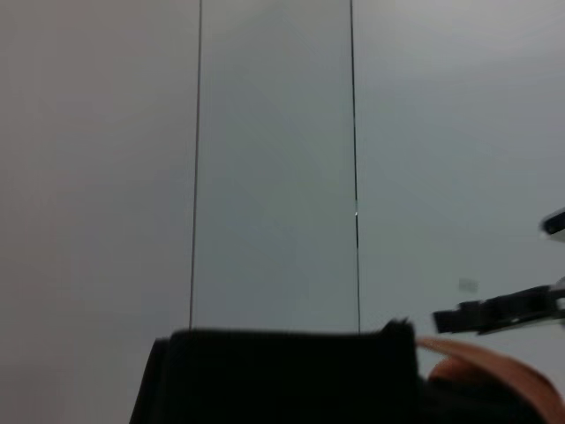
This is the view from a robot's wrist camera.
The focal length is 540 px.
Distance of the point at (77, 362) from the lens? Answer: 0.58 metres
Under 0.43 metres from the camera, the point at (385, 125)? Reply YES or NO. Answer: NO
